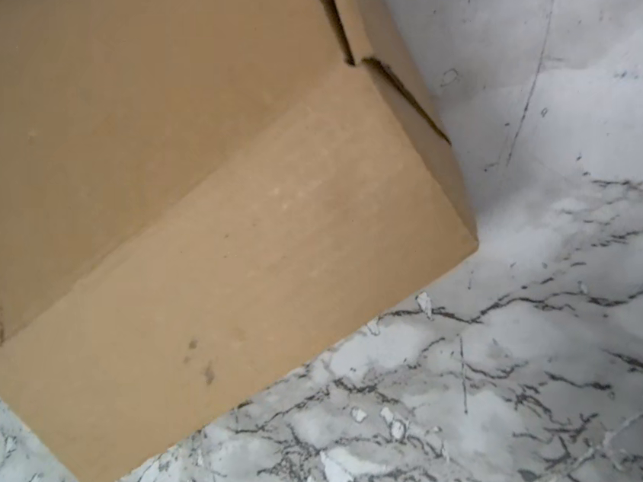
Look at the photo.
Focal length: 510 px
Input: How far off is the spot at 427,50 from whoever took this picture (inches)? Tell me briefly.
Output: Roughly 6.5 inches from the viewpoint.
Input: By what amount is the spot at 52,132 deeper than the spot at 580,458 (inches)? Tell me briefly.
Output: It's 2.2 inches farther away.
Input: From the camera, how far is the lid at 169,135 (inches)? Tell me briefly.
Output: I'd estimate 5.6 inches.
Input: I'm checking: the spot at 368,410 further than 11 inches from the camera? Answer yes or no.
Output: no
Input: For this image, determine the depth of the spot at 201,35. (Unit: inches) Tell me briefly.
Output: It's 5.6 inches away.
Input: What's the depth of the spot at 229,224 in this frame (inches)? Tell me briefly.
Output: Approximately 5.2 inches.
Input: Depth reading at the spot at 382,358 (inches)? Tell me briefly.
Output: Around 6.3 inches.
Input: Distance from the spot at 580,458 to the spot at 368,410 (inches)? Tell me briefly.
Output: Just about 2.5 inches.
